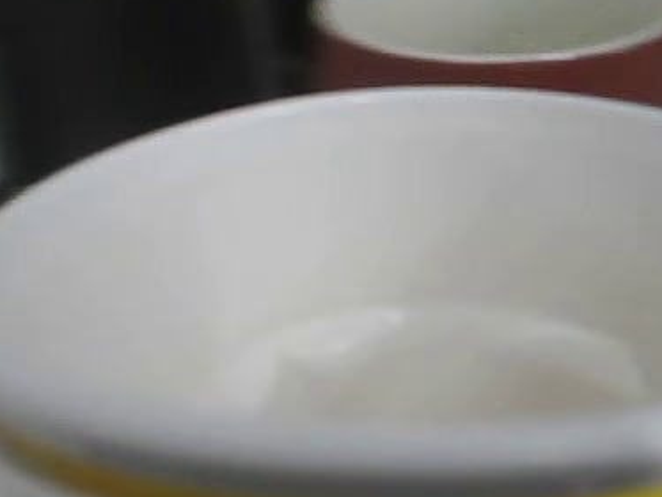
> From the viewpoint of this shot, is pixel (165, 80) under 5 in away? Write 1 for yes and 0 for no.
0
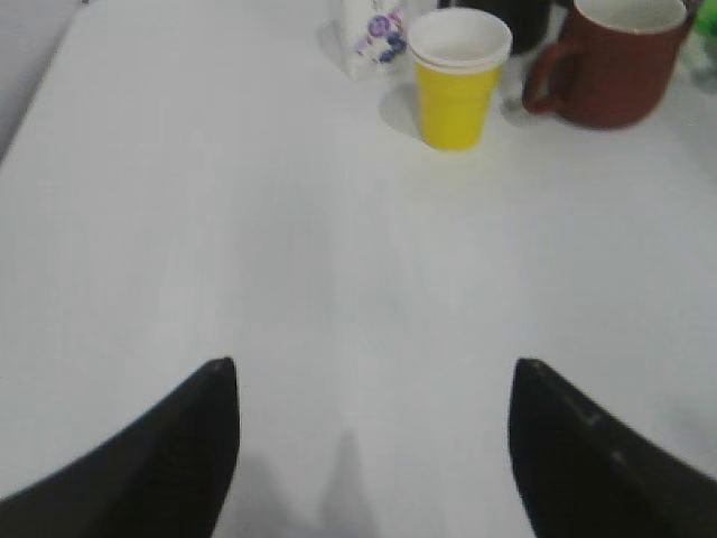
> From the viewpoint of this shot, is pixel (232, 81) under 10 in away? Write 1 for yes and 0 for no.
0
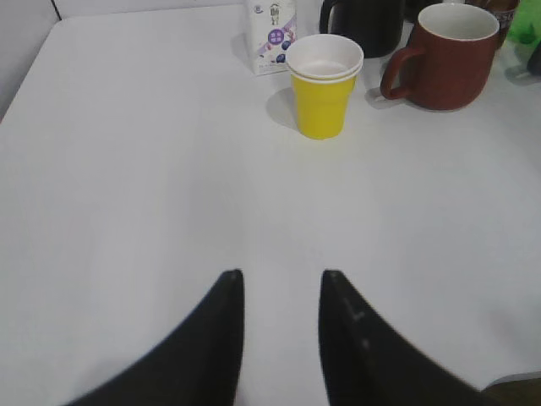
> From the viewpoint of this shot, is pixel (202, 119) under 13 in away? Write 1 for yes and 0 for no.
0
